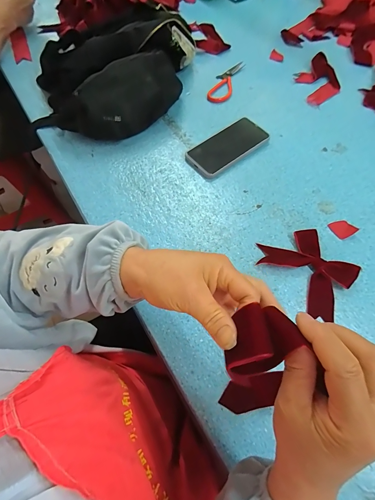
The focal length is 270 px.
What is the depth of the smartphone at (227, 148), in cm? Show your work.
Edges: (195, 168), (260, 127)
True size parallel to the image plane ≈ 15.1 cm
Size in pixels = √((260 - 195)² + (168 - 127)²) = 77 px
Depth = focal length × true size / size in pixels = 270 × 15.1 / 77 = 52.9 cm
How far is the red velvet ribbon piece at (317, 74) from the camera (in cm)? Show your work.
Edges: (312, 58), (335, 95)
True size parallel to the image plane ≈ 10.1 cm
Size in pixels = √((335 - 312)² + (95 - 58)²) = 44 px
Depth = focal length × true size / size in pixels = 270 × 10.1 / 44 = 62.0 cm
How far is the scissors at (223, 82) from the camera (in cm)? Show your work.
Edges: (241, 61), (217, 103)
True size parallel to the image plane ≈ 11.3 cm
Size in pixels = √((241 - 217)² + (103 - 61)²) = 48 px
Depth = focal length × true size / size in pixels = 270 × 11.3 / 48 = 63.6 cm
